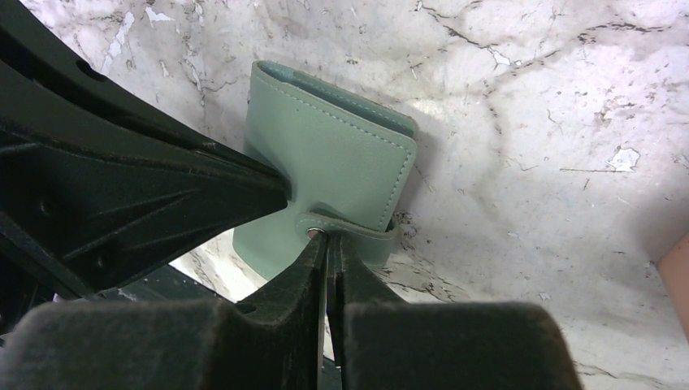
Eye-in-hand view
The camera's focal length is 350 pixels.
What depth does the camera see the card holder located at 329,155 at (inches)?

around 5.4 inches

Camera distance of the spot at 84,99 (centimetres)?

around 10.9 centimetres

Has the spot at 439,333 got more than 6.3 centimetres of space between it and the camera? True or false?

false

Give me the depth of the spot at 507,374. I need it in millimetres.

around 30 millimetres

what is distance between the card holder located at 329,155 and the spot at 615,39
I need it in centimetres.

around 9.6 centimetres

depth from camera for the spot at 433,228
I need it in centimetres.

around 14.8 centimetres

